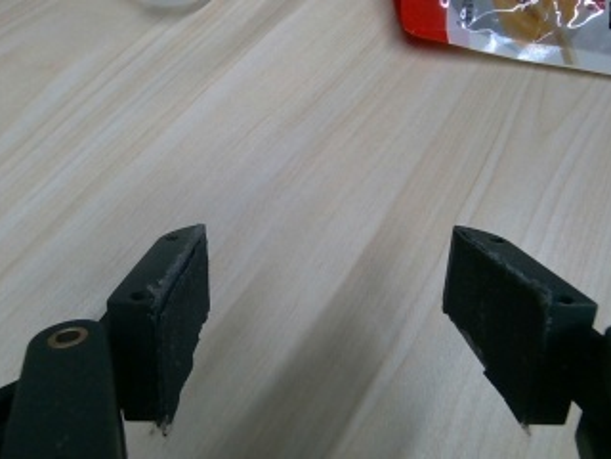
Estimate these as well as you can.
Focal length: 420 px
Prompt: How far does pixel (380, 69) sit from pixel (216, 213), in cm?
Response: 9.6 centimeters

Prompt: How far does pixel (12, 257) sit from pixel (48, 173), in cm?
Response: 3.0 centimeters

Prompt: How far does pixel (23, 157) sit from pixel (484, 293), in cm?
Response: 14.5 centimeters

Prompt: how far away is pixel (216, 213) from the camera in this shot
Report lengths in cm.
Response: 13.8 centimeters

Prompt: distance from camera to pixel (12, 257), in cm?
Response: 12.2 centimeters

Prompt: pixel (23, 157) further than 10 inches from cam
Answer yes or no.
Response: No

